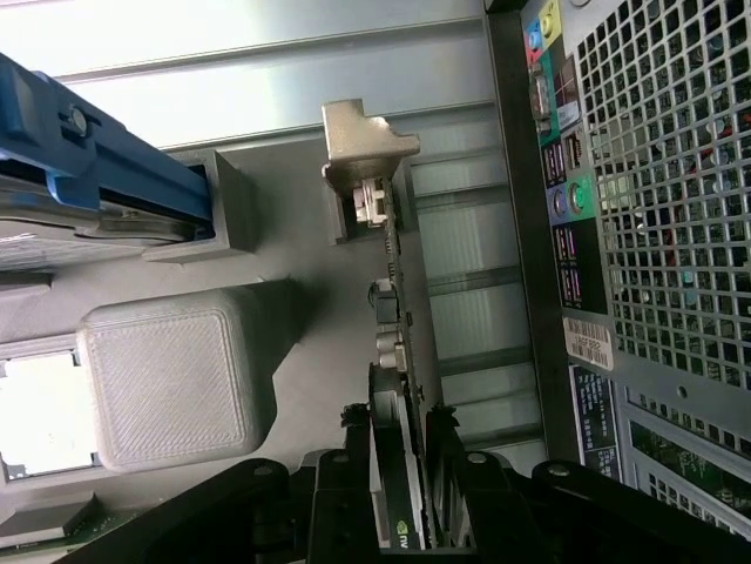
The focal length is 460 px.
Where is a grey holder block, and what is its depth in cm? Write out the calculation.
Position in the image: (181, 367)
Edges: (185, 295), (209, 460)
Apparent size = √((209 − 185)² + (460 − 295)²) = 167 px
Physical size ≈ 2.7 cm
Distance from the camera = focal length × physical size / apparent size = 460 × 2.7 / 167 = 7.4 cm
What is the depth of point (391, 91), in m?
0.21
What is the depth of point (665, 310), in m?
0.14
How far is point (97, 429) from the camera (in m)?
0.07
